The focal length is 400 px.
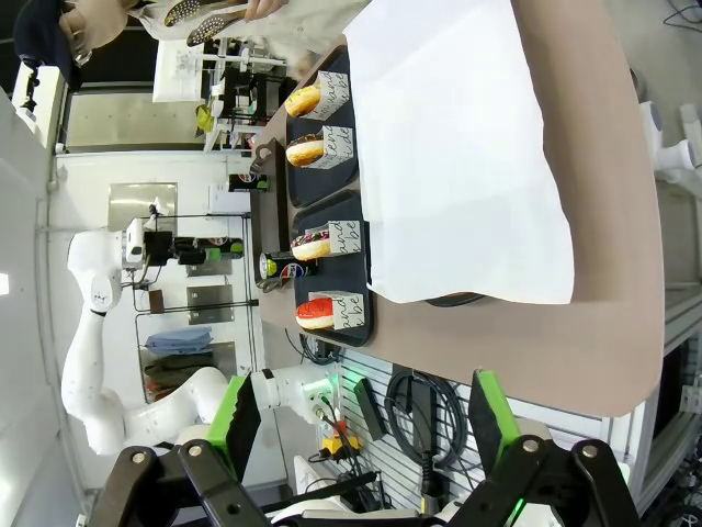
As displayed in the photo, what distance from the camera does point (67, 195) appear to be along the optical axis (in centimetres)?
345.8

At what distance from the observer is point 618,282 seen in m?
0.26

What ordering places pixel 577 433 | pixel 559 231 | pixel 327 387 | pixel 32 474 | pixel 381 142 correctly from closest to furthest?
pixel 559 231 → pixel 577 433 → pixel 381 142 → pixel 327 387 → pixel 32 474

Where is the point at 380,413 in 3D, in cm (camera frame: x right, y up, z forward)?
(7.8, -30.7, 85.9)

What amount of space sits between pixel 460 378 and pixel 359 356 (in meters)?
0.51

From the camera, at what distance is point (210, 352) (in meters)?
3.86

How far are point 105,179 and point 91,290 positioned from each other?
144.83 inches

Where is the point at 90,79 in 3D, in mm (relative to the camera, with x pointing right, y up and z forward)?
(-2947, 2271, 3571)

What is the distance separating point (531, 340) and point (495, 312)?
52mm

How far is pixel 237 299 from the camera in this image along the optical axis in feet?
13.07

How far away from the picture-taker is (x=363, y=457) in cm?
94.0

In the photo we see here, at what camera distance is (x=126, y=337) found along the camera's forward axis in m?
3.59

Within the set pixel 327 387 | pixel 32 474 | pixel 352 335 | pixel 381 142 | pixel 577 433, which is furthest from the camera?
pixel 32 474

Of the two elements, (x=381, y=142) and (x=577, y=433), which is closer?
(x=577, y=433)

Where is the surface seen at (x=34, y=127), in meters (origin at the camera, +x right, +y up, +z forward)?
(-3.278, 1.561, 3.095)

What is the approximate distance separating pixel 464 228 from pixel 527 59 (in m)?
0.18

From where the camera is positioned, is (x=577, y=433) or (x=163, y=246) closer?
(x=577, y=433)

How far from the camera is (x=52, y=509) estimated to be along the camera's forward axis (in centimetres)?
236.2

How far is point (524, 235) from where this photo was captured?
317 mm

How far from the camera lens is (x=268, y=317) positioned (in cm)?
103.6

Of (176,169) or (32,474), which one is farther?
(176,169)

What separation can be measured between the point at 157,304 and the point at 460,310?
383.6cm

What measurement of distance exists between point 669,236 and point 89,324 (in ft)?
4.12
